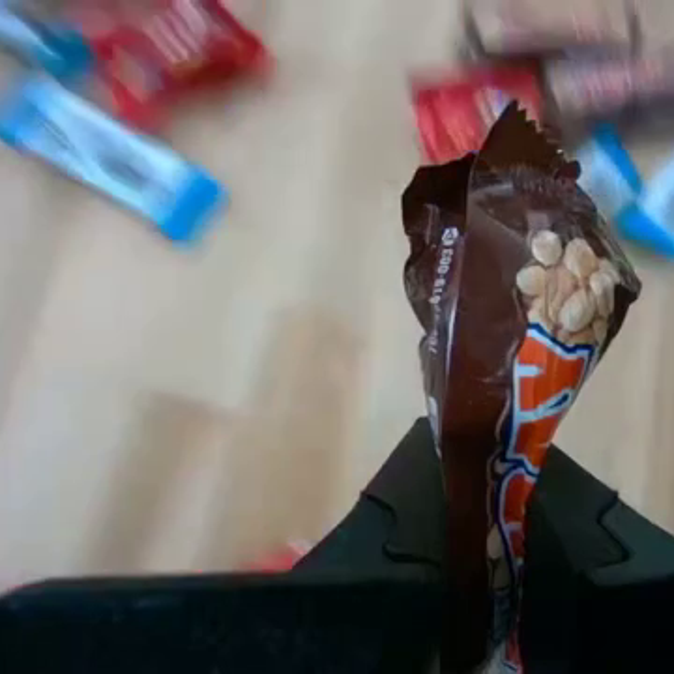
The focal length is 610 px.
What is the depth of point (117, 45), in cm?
26.8
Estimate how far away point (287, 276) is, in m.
0.270
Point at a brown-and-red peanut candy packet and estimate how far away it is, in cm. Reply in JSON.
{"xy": [521, 287], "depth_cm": 7.5}
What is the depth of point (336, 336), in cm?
26.7
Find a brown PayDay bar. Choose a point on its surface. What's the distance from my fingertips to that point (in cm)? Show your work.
Where the fingertips would meet: pixel (473, 449), depth: about 11.0 cm
Brown PayDay bar: pixel (643, 92), depth: about 29.7 cm
Ahead = object depth - fingertip depth = 29.7 - 11.0 = 18.7 cm
Right of the fingertips: about 10.1 cm
Down from the fingertips: about -14.2 cm
Distance = sqrt(ahead^2 + right^2 + down^2) = sqrt(18.7^2 + 10.1^2 + (-14.2)^2) = 25.6 cm
